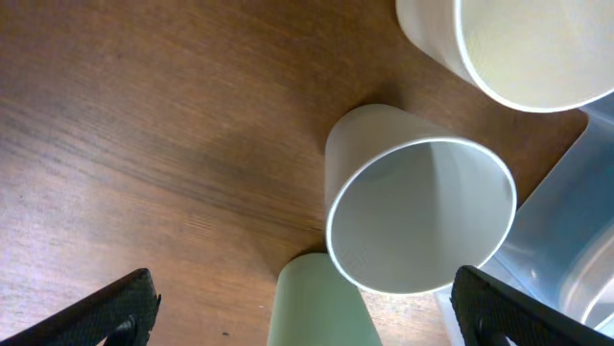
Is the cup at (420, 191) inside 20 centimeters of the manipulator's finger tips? Yep.
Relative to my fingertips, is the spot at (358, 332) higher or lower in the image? Lower.
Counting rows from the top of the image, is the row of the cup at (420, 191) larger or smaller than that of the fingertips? Smaller.
